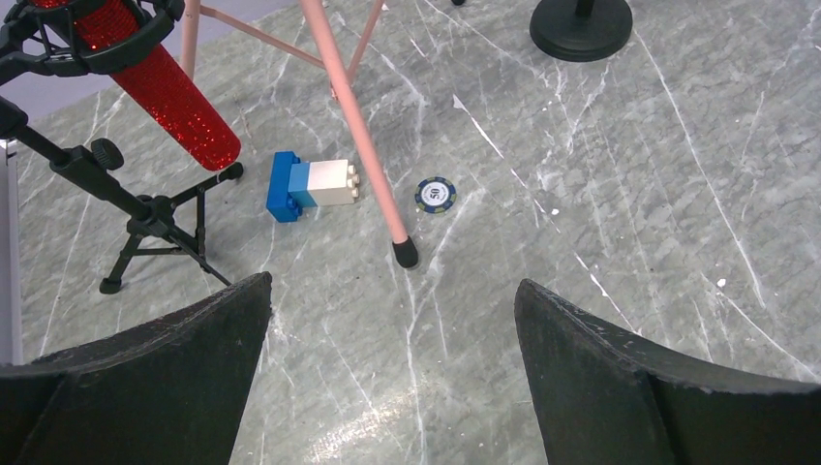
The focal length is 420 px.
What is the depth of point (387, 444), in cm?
32.2
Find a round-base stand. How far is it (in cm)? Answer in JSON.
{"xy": [580, 28], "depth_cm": 45.6}
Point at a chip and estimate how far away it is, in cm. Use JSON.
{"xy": [435, 196], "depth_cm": 40.7}
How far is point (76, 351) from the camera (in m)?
0.080
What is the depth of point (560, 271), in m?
0.361
